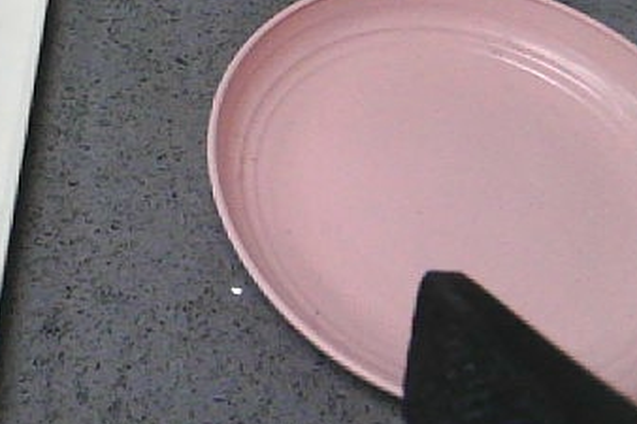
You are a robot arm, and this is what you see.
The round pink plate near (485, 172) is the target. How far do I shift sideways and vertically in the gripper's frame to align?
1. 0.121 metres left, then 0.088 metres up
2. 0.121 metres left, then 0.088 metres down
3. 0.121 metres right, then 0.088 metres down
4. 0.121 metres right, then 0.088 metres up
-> 3. 0.121 metres right, then 0.088 metres down
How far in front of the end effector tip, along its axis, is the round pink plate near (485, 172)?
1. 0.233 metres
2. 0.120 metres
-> 1. 0.233 metres
